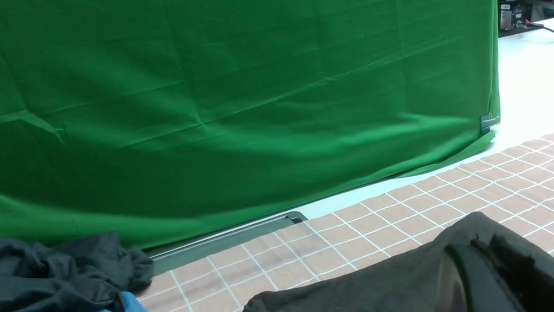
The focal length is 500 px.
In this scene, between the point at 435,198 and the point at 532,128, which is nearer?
the point at 435,198

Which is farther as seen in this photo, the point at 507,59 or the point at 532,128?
the point at 507,59

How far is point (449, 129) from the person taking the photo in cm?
84.8

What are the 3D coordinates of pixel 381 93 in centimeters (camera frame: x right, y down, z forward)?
(16.1, -9.6, 76.2)

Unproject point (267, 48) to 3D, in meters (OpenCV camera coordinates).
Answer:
(-0.012, -0.143, 0.664)

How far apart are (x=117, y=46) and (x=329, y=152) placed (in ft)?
1.088

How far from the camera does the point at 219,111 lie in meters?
0.663

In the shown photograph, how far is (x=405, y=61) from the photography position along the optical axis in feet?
2.514

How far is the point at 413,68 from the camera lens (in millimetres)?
778

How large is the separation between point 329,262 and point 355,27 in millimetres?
334

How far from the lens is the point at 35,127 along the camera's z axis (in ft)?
1.910

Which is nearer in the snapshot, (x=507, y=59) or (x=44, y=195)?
(x=44, y=195)

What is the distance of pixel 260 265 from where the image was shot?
618 millimetres

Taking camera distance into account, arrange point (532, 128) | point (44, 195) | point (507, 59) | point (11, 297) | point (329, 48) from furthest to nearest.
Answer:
point (507, 59)
point (532, 128)
point (329, 48)
point (44, 195)
point (11, 297)

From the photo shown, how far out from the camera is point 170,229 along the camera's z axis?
2.219 ft

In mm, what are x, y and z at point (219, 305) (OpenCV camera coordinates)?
(-63, 166, 558)

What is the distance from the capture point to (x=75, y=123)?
1.958ft

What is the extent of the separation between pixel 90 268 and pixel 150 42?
269mm

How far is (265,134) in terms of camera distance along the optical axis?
0.699 m

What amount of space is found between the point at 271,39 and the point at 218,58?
76 mm

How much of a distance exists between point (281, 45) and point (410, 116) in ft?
0.862

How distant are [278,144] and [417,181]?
24.2 cm

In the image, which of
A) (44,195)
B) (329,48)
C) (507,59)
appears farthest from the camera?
(507,59)
